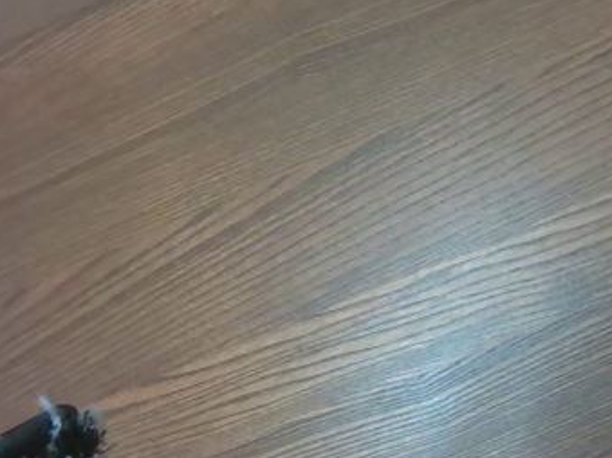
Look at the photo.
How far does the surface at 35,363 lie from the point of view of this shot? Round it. The surface at 35,363 sits 53 cm from the camera.
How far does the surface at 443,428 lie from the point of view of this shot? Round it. The surface at 443,428 sits 41 cm from the camera.
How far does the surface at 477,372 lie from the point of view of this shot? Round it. The surface at 477,372 sits 42 cm from the camera.
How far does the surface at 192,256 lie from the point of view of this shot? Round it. The surface at 192,256 sits 51 cm from the camera.
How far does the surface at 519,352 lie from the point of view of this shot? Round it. The surface at 519,352 sits 41 cm from the camera.
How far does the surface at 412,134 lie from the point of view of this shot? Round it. The surface at 412,134 sits 48 cm from the camera.
